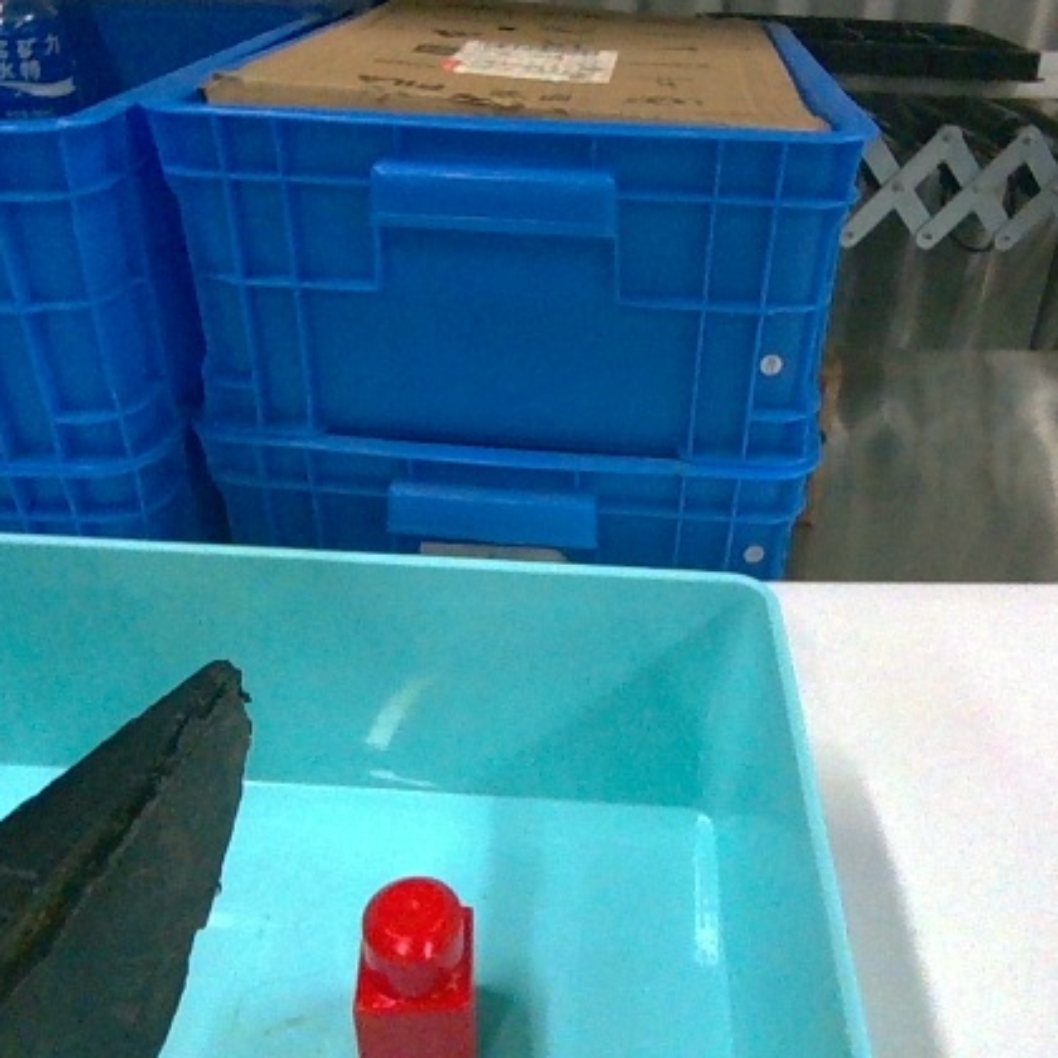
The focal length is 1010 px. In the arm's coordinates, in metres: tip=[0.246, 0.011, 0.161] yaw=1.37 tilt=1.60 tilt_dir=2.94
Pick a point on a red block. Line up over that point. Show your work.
Red block: pixel (416, 968)
Where the gripper would land: below the picture
Offset right in the picture ≈ -0.046 m
Offset up in the picture ≈ 0.084 m
Picture right, in the arm's axes = (cos(yaw), sin(yaw)) = (cos(1.37), sin(1.37)) = (0.199, 0.980)
Picture up, in the arm's axes = (-sin(yaw), cos(yaw)) = (-0.980, 0.199)
Move = offset right × picture right + offset up × picture up = -0.046 × (0.199, 0.980) + 0.084 × (-0.980, 0.199) = (-0.091, -0.028) m
New position = tip + move = (0.246, 0.011) + (-0.091, -0.028) = (0.155, -0.017) m
Distance to move = √((-0.091)² + (-0.028)²) = 0.095 m
Already lined up (within 0.02 m)? 0.095 ≥ 0.02, so no
